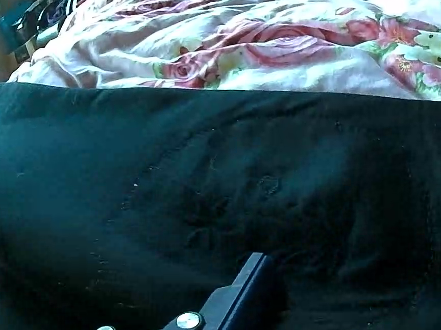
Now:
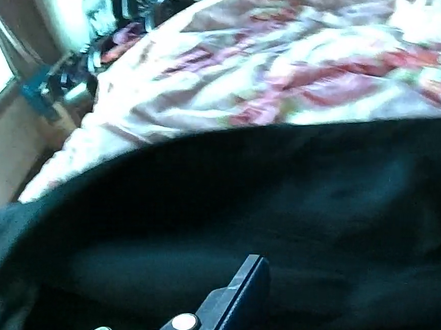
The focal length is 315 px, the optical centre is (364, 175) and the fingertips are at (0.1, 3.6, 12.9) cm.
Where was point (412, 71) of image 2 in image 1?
[381, 45]
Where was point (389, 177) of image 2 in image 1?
[333, 157]
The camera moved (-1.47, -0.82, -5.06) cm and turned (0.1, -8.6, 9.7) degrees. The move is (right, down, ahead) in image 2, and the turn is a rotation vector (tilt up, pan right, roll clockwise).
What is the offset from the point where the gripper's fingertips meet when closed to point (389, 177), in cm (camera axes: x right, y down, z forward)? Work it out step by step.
Match in image 1: (333, 157)
Lens distortion: small
With the camera's turn undone = (333, 157) rotated by (-0.1, 8.6, -9.7) degrees = (378, 159)
Disparity in y = 159 - 177 = -18 px
Pixels from centre = 159 - 175 = -16 px
Depth = (focal length * move down - pixels from centre * move ahead) / disparity = (315 * (-0.82) - (-16) * (-5.06)) / (-18) = (-258.3 - 80.96) / (-18) = -339.26 / (-18) = 18.8 cm
Right of the camera = (x - centre x) * depth / focal length = (389 - 364) * 18.8 / 315 = 1.5 cm
Down from the camera = (y - centre y) * depth / focal length = (177 - 175) * 18.8 / 315 = 0.1 cm
Offset = (right, down, depth) - fingertips = (1.5, 0.1, 18.8) - (0.1, 3.6, 12.9) = (1.4, -3.5, 5.9) cm
Is that point where the fingertips would close? no
